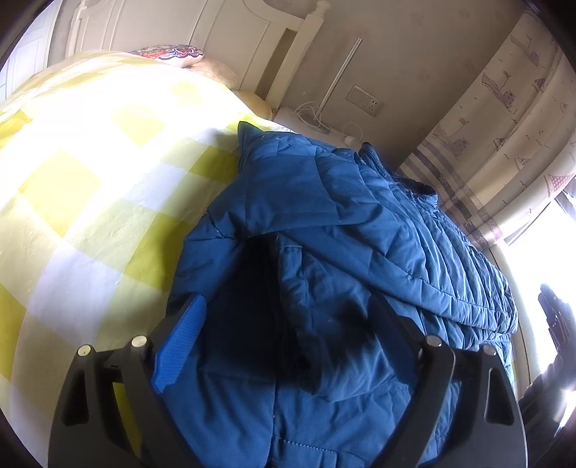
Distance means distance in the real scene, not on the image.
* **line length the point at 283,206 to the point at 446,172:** 35.7 in.
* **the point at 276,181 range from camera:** 6.0 in.
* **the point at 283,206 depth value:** 5.4 in.
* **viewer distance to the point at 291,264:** 4.7 in.
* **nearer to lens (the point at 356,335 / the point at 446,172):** The point at 356,335.
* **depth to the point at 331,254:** 4.9 in.
